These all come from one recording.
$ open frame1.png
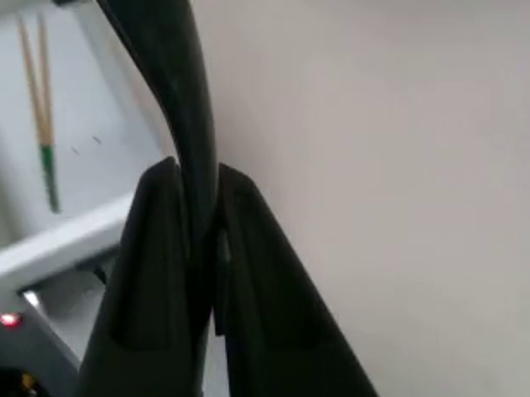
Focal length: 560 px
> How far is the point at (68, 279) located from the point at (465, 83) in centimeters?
about 58.7 cm
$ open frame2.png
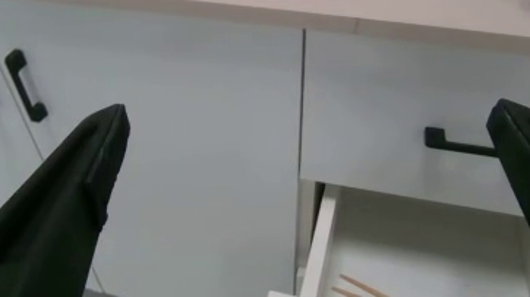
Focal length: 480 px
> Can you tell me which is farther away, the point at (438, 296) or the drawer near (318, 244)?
the point at (438, 296)
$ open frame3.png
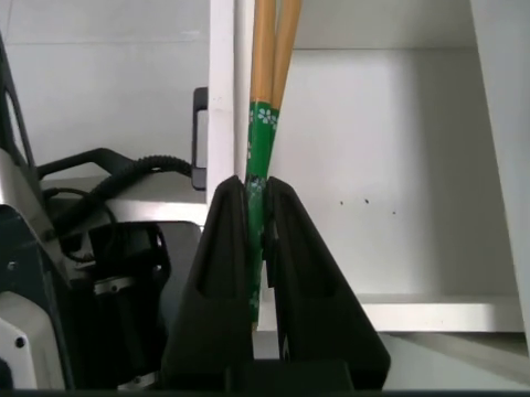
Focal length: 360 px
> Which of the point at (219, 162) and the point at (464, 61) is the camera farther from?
the point at (464, 61)
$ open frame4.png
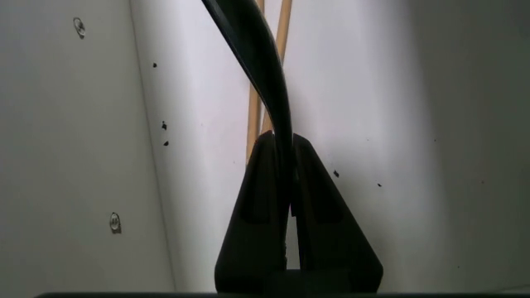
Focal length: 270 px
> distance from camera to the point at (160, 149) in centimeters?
about 19.2 cm
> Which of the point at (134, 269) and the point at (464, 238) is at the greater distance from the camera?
the point at (464, 238)
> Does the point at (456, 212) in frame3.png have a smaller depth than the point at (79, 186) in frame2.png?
no
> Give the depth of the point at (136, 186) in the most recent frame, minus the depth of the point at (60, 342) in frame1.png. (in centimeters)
-51.8 cm
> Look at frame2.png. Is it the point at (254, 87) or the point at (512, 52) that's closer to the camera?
the point at (512, 52)
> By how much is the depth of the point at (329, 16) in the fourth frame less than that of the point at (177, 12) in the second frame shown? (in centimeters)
28.5 cm
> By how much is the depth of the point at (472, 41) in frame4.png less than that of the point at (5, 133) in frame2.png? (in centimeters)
51.7 cm
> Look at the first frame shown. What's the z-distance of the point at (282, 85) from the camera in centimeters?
about 20.3 cm
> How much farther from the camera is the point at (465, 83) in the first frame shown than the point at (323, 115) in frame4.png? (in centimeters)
3.3 cm
